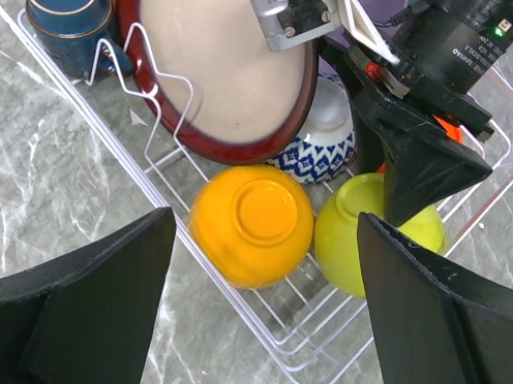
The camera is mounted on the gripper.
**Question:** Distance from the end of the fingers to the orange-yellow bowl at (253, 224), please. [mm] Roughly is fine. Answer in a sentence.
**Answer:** The gap is 164 mm.

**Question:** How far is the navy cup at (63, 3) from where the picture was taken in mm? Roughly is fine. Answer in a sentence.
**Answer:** The camera is 304 mm from the navy cup at (63, 3).

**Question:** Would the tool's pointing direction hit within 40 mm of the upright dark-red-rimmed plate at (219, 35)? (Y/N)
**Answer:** N

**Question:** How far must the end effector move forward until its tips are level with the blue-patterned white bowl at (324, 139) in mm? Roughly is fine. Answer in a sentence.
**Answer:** I'd say 170 mm.

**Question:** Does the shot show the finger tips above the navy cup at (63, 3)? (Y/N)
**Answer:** N.

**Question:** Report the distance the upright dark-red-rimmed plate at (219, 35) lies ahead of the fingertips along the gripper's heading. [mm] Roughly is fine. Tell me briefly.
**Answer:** Estimated 198 mm.

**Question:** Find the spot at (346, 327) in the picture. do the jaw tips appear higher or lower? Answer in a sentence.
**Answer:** In the picture, the jaw tips appear higher than the spot at (346, 327).

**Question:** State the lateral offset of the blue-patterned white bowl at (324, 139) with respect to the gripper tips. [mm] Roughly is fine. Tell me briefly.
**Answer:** Probably 42 mm to the right.

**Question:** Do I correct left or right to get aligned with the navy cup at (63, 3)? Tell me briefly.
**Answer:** From what I can see, left.

